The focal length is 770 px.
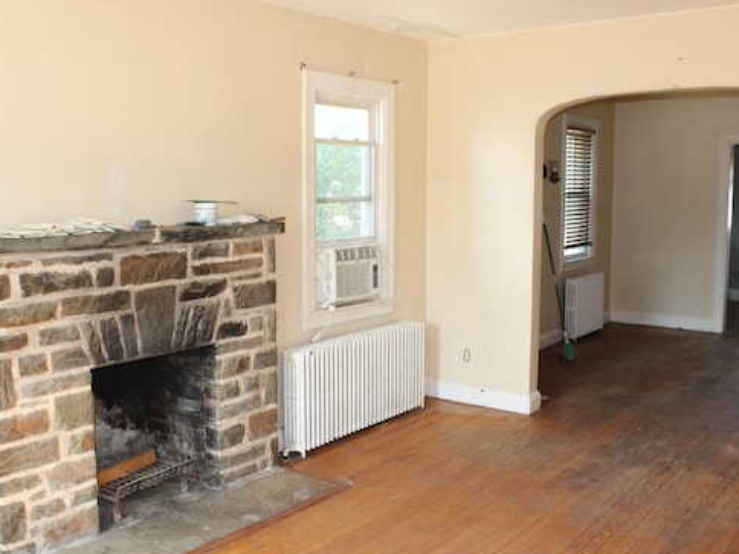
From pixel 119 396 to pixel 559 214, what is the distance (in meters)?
5.32

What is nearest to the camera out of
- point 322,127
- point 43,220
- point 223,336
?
point 43,220

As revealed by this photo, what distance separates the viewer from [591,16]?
500cm

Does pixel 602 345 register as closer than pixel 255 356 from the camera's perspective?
No

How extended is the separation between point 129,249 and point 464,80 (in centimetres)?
316

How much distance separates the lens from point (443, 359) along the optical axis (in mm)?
6131

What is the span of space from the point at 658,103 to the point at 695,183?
3.36 ft

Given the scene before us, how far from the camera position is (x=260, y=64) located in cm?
451

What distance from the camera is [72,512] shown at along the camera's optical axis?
11.4 ft

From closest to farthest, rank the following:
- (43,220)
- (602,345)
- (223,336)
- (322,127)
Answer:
(43,220) → (223,336) → (322,127) → (602,345)

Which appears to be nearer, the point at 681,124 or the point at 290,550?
the point at 290,550

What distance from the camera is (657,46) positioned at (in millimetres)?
4989

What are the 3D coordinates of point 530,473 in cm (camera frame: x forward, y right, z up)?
(459, 94, -115)

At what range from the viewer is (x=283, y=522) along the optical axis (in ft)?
12.7

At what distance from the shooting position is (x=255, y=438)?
14.5 feet

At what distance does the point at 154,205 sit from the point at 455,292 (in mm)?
2748

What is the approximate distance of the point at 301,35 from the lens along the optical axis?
4.78m

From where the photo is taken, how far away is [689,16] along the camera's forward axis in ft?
15.9

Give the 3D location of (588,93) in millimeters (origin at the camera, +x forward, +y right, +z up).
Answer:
(5273, 1474, 1235)

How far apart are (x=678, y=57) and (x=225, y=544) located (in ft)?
12.9

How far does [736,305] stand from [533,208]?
20.6 ft

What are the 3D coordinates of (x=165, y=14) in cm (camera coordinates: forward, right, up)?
(395, -106, 136)

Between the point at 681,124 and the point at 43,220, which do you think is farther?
the point at 681,124
